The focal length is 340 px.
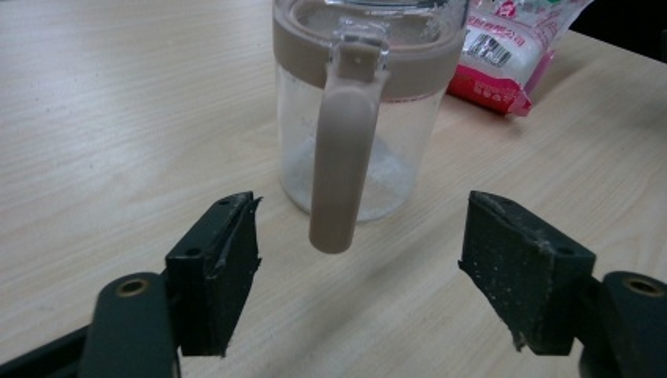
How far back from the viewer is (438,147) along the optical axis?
9.20 inches

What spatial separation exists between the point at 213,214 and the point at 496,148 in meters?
0.213

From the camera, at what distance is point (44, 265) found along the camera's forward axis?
0.148 m

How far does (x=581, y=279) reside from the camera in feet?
0.218

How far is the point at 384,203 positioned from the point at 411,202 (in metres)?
0.020

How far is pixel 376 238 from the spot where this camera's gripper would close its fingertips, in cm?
6.4

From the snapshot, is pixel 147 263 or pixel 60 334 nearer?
pixel 60 334

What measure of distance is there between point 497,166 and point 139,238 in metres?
0.214

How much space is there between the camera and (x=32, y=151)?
197 millimetres

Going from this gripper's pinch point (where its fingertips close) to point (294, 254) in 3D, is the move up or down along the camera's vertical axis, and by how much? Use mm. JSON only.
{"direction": "down", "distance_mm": 24}

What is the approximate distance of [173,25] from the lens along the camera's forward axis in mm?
339

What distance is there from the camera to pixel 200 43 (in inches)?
12.44

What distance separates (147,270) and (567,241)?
156 mm

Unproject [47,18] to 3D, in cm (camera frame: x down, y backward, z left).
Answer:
(-16.4, -32.6, 27.4)

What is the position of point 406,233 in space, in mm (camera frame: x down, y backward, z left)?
(23, -178, -38)

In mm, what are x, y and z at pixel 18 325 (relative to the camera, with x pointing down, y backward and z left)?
(52, -130, 121)

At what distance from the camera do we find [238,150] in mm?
214

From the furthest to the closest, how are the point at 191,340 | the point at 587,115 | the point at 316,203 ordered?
the point at 587,115 > the point at 316,203 > the point at 191,340

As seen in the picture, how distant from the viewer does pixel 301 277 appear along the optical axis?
15.5 centimetres

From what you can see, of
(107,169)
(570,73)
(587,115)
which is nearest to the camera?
(107,169)

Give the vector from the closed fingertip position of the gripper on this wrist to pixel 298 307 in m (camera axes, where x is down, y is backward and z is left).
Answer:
(0.043, -0.032, 0.025)

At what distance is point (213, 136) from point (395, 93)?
0.131m

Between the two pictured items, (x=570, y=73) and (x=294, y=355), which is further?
(x=570, y=73)

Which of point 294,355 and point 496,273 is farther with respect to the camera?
point 294,355

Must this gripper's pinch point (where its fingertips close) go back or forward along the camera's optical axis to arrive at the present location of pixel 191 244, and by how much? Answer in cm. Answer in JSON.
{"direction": "back", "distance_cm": 4.2}

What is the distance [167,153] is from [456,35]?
0.170 meters

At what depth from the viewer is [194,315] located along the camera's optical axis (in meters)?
0.069
